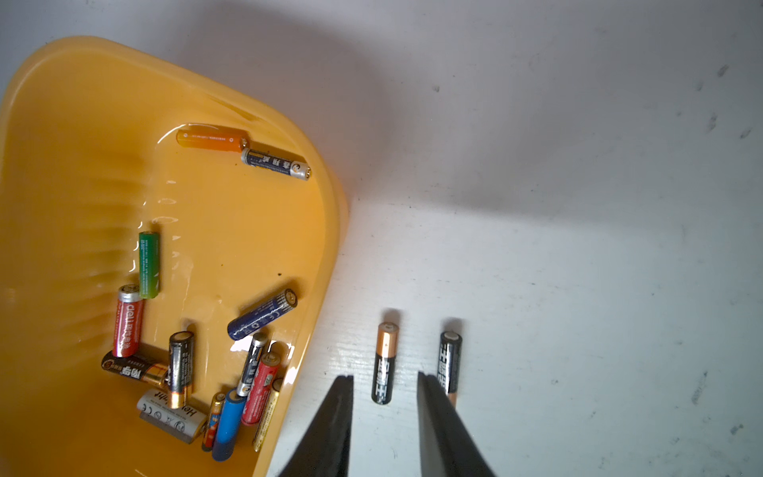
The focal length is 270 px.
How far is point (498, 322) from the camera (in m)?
0.171
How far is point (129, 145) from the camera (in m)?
0.166
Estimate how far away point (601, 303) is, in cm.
16.4
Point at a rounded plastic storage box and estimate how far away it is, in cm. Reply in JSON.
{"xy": [82, 124], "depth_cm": 14.1}
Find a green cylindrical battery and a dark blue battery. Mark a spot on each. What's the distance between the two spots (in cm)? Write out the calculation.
Green cylindrical battery: at (149, 264), depth: about 18.3 cm
Dark blue battery: at (262, 314), depth: about 17.3 cm
Difference across the image: about 8.7 cm
Depth difference = 18.3 - 17.3 = 1.0 cm
Straight-line distance = sqrt(difference across the image^2 + depth difference^2) = sqrt(8.7^2 + 1.0^2) = 8.8 cm
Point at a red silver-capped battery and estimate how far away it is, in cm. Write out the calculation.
Location: (128, 320)
Edge pixels: (125, 357), (132, 284)
Apparent size = sqrt((132 - 125)^2 + (357 - 284)^2) = 73 px
Physical size: about 5.0 cm
Distance from the camera = focal length * physical size / apparent size = 270 * 5.0 / 73 = 18.5 cm
